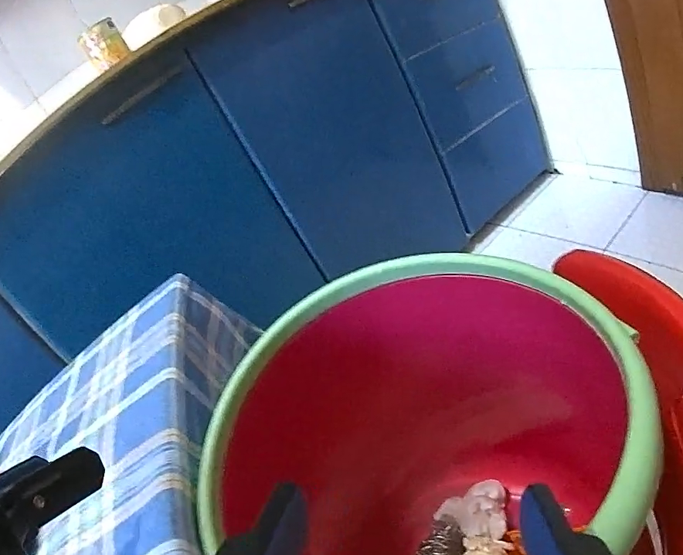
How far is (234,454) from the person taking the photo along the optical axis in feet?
0.885

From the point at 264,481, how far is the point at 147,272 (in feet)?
1.868

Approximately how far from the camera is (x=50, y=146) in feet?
2.036

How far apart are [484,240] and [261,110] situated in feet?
2.236

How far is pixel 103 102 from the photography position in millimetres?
652

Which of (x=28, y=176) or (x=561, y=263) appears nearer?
(x=561, y=263)

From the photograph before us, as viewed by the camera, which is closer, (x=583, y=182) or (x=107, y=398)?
(x=107, y=398)

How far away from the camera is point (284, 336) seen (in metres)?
0.311

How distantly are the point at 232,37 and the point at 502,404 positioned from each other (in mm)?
734

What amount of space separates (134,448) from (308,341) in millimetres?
139

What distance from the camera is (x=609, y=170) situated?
114.2 centimetres

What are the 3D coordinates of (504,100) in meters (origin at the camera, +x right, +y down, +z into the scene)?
(0.399, -0.479, 1.129)

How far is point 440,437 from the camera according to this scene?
371 mm

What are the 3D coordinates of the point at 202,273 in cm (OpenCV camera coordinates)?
(-24.5, -1.4, 81.4)

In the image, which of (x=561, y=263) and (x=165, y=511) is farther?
(x=561, y=263)

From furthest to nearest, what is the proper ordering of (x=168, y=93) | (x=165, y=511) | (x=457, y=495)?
(x=168, y=93) → (x=457, y=495) → (x=165, y=511)

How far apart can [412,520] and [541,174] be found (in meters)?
1.209

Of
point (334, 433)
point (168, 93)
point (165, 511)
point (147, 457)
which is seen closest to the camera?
point (165, 511)

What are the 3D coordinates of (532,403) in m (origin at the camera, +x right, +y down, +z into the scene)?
(0.137, 0.088, 0.311)

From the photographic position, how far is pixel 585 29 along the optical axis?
0.925m

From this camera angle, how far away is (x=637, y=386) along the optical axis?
161 millimetres

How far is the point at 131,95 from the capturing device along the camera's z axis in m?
0.676

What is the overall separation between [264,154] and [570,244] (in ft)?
2.385
